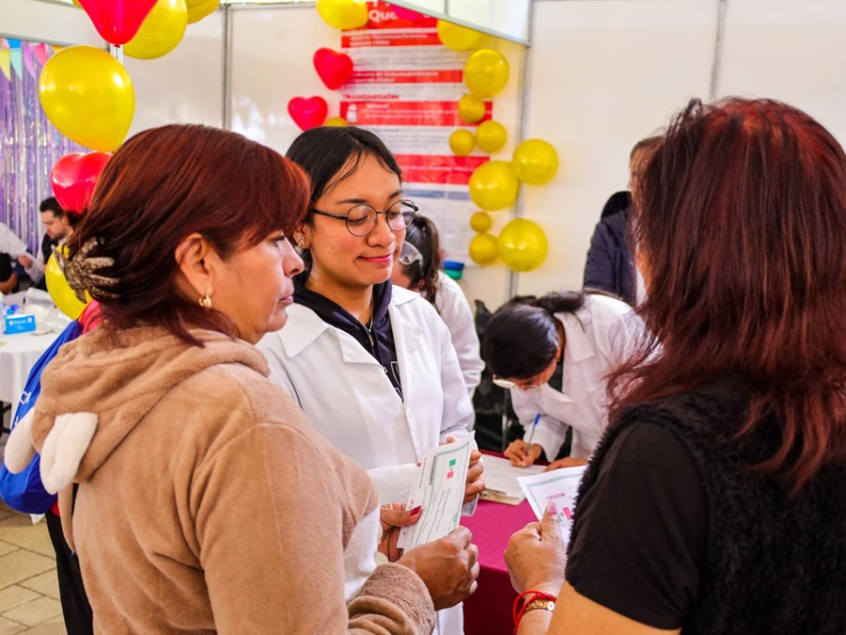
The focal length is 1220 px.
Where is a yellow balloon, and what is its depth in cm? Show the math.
Position in the image: (87, 97)
Edge pixels: (58, 52), (119, 144)
Size in pixels = sqrt((119 - 58)^2 + (144 - 52)^2) = 110 px
Actual size ≈ 23.7 cm
Depth = focal length * actual size / size in pixels = 1220 * 23.7 / 110 = 262.9 cm
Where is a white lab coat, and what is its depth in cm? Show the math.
Position in the image: (370, 392)
Edge pixels: (267, 334), (464, 436)
Size in pixels = sqrt((464 - 267)^2 + (436 - 334)^2) = 222 px
Actual size ≈ 32.8 cm
Depth = focal length * actual size / size in pixels = 1220 * 32.8 / 222 = 180.3 cm
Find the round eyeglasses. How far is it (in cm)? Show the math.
Position in the image: (370, 217)
Edge pixels: (312, 213), (415, 213)
Size in pixels = 415 - 312 = 103 px
Actual size ≈ 15.3 cm
Depth = focal length * actual size / size in pixels = 1220 * 15.3 / 103 = 181.2 cm
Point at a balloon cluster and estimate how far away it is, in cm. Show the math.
Position in the image: (496, 173)
Edge pixels: (468, 28), (521, 271)
Size in pixels = sqrt((521 - 468)^2 + (271 - 28)^2) = 249 px
Actual size ≈ 75.3 cm
Depth = focal length * actual size / size in pixels = 1220 * 75.3 / 249 = 368.9 cm
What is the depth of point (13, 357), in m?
3.272
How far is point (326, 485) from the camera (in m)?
1.334
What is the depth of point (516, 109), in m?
3.772
